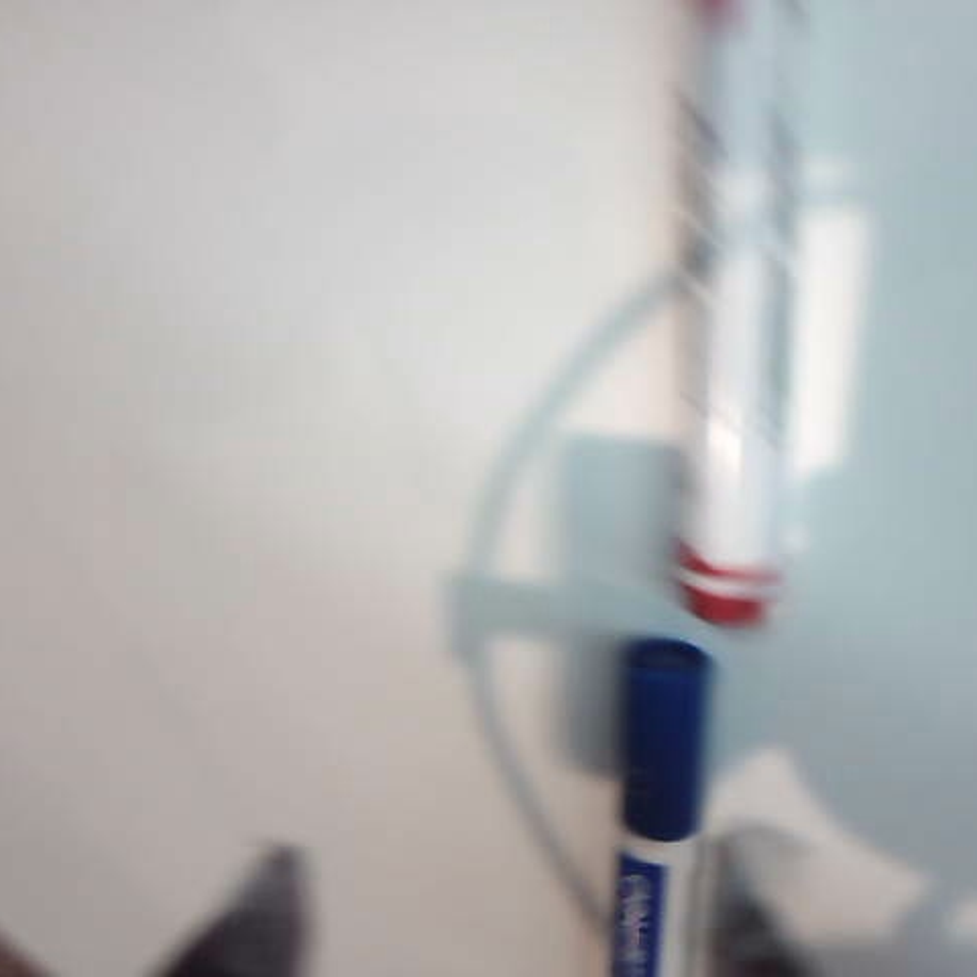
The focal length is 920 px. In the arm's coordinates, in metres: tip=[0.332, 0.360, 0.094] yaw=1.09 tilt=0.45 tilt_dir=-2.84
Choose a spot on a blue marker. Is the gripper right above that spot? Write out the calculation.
Blue marker: at (666, 672)
Going straight down, the gripper lands at: (667, 626)
Offset right in the image ~ 0.001 m
Offset up in the image ~ -0.005 m
Image right, in the arm's axes = (cos(yaw), sin(yaw)) = (cos(1.09), sin(1.09)) = (0.462, 0.887)
Image up, in the arm's axes = (-sin(yaw), cos(yaw)) = (-0.887, 0.462)
Move = offset right * image right + offset up * image up = 0.001 * (0.462, 0.887) + (-0.005) * (-0.887, 0.462) = (0.005, -0.001) m
Target = tip + move = (0.332, 0.360) + (0.005, -0.001) = (0.337, 0.359) m
Distance to move = sqrt(0.005**2 + (-0.001)**2) = 0.005 m
Lined up (within 0.02 m)? 0.005 < 0.02, so yes
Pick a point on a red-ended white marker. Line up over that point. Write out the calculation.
Red-ended white marker: at (741, 147)
Going straight down, the gripper lands at: (667, 626)
Offset right in the image ~ 0.010 m
Offset up in the image ~ 0.074 m
Image right, in the arm's axes = (cos(yaw), sin(yaw)) = (cos(1.09), sin(1.09)) = (0.462, 0.887)
Image up, in the arm's axes = (-sin(yaw), cos(yaw)) = (-0.887, 0.462)
Move = offset right * image right + offset up * image up = 0.010 * (0.462, 0.887) + 0.074 * (-0.887, 0.462) = (-0.061, 0.043) m
Target = tip + move = (0.332, 0.360) + (-0.061, 0.043) = (0.271, 0.403) m
Distance to move = sqrt((-0.061)**2 + 0.043**2) = 0.075 m
Lined up to begin with (within 0.02 m)? 0.075 >= 0.02, so no
